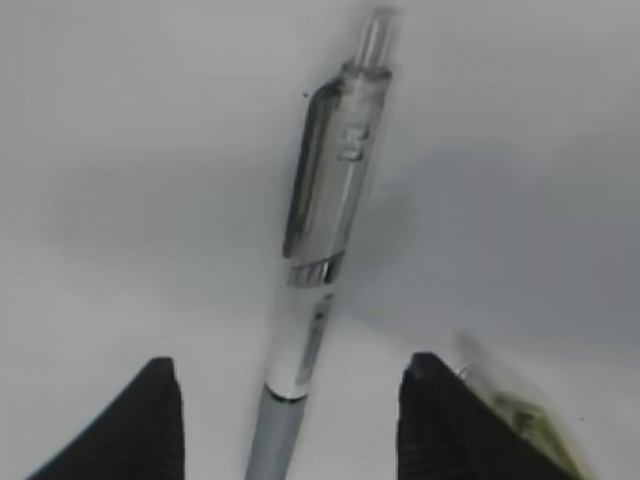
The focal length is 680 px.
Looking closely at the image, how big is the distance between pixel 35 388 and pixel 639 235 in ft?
0.545

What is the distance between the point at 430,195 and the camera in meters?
0.154

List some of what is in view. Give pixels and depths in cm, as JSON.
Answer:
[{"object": "grey pen", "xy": [313, 293], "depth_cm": 15.7}, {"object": "yellow-green pen", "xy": [523, 417], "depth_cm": 16.9}]

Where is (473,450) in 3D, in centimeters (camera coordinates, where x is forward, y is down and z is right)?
(8.7, 2.6, 1.9)

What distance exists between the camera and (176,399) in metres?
0.108

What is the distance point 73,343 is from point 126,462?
0.379 feet

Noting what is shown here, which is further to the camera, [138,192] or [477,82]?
[138,192]

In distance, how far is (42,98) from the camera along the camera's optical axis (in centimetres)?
16.1

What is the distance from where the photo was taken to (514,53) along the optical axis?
0.139 metres

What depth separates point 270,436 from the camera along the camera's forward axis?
6.99 inches

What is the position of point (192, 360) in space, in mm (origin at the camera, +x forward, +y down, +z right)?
(183, 33, -35)

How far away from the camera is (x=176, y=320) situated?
0.179 m

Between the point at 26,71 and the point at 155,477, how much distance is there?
0.352 feet

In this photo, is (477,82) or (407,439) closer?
(407,439)

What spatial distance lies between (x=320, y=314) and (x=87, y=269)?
6.5 cm

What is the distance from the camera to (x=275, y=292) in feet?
0.559

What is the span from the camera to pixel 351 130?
141 millimetres

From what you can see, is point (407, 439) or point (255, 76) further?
point (255, 76)
